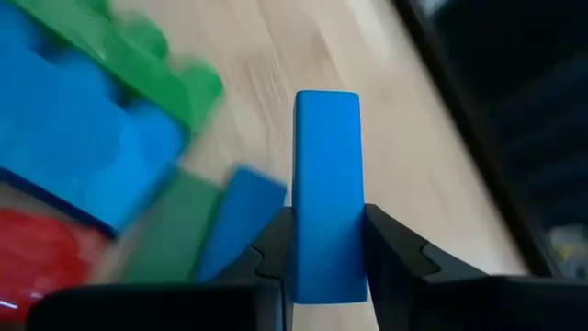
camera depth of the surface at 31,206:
109 millimeters
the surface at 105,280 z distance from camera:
115 millimeters
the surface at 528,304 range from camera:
36 millimeters
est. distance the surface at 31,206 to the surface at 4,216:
33 millimeters
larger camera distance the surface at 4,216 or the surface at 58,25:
the surface at 58,25
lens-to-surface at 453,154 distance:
260 millimeters
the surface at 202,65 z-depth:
140 millimeters
